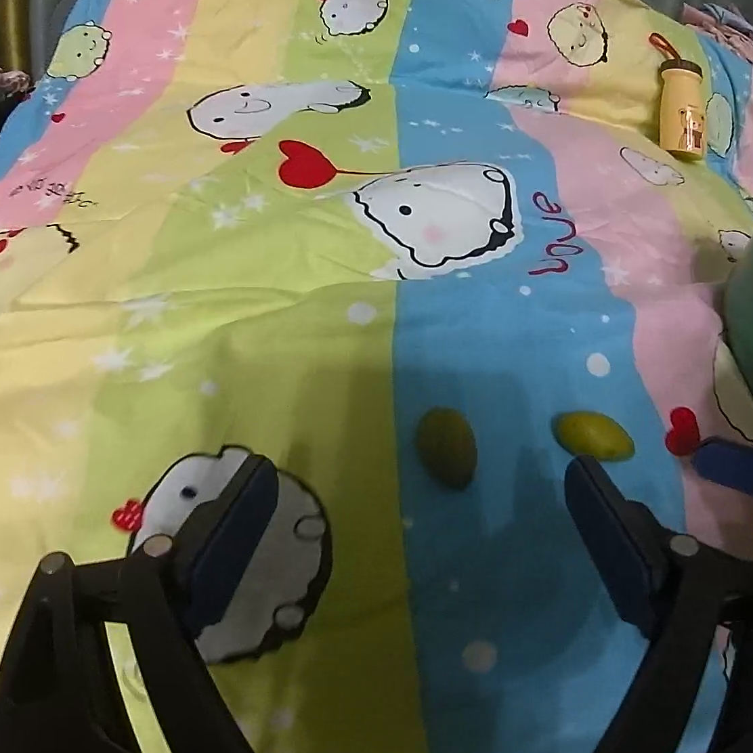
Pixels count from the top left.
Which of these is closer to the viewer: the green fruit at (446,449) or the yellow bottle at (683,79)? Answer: The green fruit
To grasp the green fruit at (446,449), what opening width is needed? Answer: Approximately 0.021 m
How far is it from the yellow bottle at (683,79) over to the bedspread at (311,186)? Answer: Approximately 0.514 m
